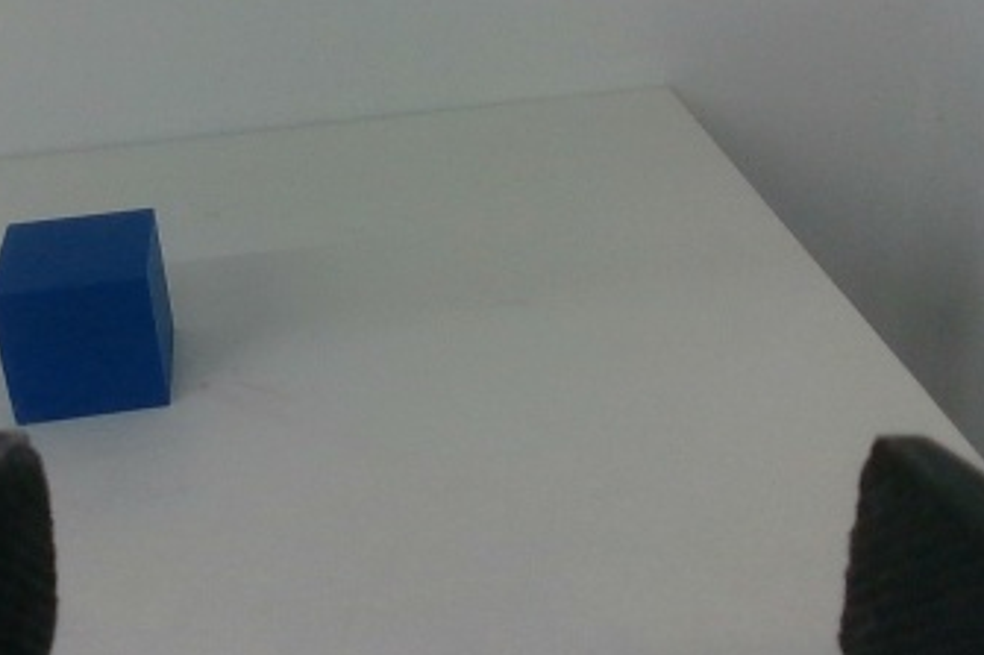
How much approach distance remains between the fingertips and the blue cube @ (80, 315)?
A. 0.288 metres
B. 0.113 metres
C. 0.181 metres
A.

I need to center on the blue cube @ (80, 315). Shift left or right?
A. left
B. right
A.

